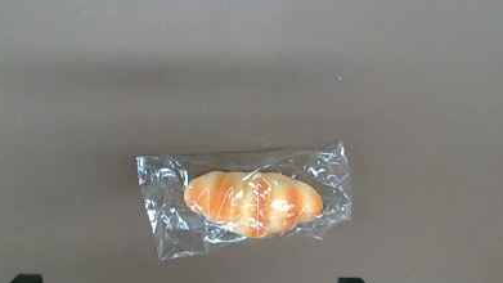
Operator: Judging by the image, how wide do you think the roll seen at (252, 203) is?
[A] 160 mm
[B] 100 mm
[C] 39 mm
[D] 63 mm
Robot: [D]
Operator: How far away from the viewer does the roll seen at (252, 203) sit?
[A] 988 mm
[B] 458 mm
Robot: [B]
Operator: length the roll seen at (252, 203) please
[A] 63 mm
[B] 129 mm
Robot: [B]
